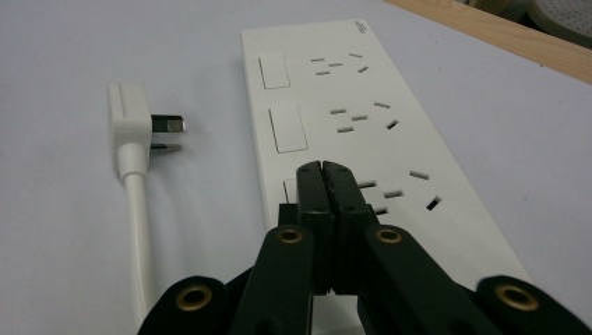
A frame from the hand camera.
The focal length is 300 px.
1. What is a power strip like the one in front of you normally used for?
Powering several electrical devices
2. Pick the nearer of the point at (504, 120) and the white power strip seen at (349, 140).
the white power strip seen at (349, 140)
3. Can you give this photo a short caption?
Gripper above a power strip and plug
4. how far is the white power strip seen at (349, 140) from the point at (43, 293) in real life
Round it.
14 cm
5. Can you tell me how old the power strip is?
No, I can't tell its age from this photo.
